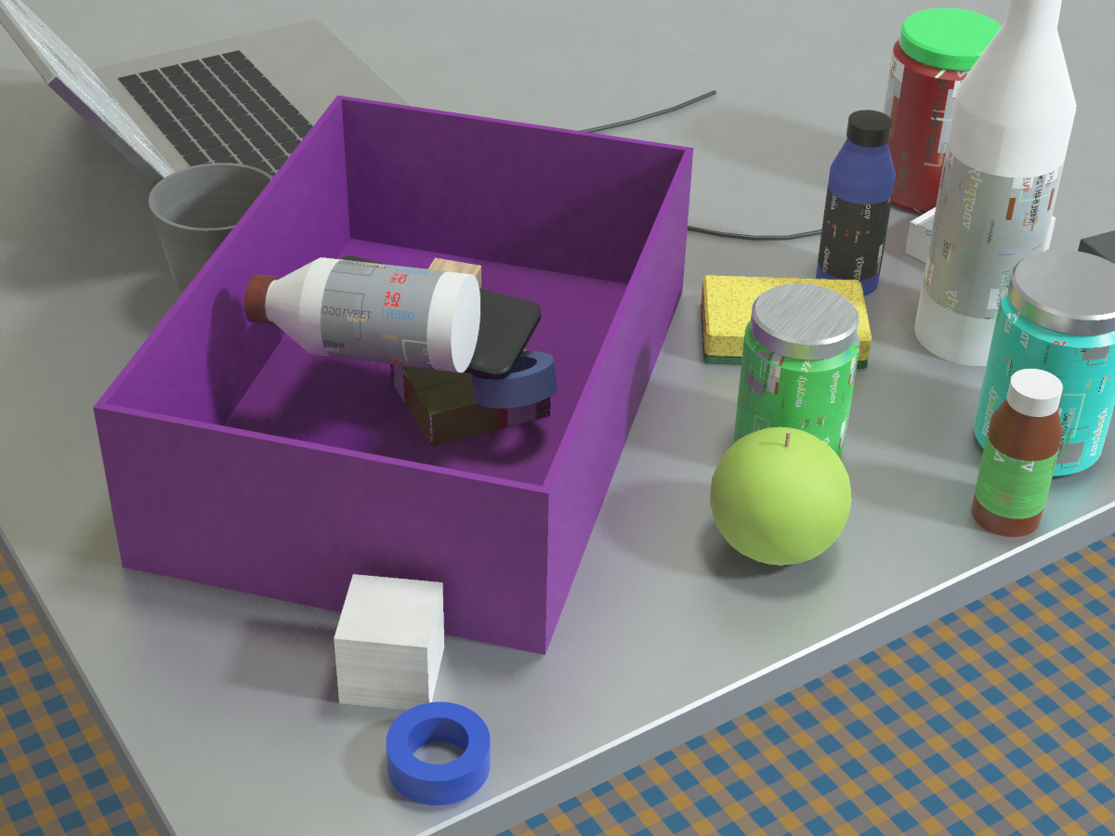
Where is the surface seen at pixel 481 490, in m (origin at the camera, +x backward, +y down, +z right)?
(-0.924, 0.039, -0.040)

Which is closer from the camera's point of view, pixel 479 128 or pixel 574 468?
pixel 574 468

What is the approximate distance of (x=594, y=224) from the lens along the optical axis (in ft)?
4.118

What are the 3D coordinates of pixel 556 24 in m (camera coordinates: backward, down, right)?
(-1.621, -0.365, -0.001)

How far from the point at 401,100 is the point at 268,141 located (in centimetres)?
12.7

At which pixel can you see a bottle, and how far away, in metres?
(858,202), 1.227 metres

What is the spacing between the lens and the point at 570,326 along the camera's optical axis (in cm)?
123.5

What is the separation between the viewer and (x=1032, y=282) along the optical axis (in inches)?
42.02

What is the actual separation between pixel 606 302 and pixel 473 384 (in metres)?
0.190

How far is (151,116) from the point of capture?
56.76 inches

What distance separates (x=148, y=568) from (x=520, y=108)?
2.028 feet

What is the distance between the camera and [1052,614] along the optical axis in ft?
7.535

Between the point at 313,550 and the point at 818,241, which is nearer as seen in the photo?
the point at 313,550

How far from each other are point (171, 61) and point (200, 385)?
0.532m

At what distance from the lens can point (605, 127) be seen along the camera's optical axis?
4.802 feet

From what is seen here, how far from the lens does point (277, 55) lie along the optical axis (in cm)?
153.5

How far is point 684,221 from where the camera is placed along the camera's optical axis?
1.222 metres
